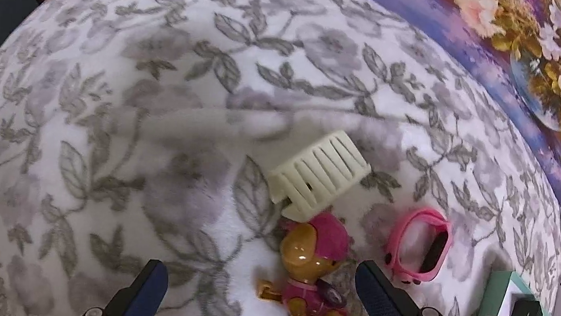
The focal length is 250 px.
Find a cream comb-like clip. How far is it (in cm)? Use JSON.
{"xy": [331, 165], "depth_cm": 12.4}
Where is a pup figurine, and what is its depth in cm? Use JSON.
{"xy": [313, 247], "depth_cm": 12.2}
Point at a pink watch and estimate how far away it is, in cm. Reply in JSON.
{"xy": [427, 269], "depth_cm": 14.9}
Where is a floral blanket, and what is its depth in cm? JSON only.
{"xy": [120, 134], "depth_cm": 16.2}
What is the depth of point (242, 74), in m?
0.185
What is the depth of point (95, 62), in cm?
17.9
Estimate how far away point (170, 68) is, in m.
0.181
